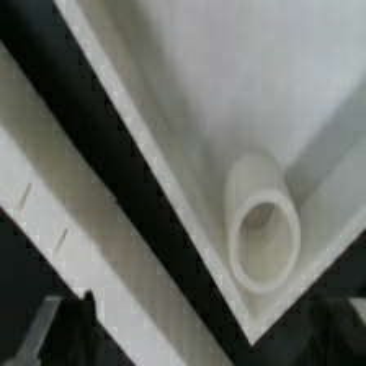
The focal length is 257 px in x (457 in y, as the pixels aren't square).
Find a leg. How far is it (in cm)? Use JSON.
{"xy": [261, 239], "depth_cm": 14.8}
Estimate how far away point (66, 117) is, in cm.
13.8
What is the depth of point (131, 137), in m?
0.140
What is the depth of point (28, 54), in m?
0.131
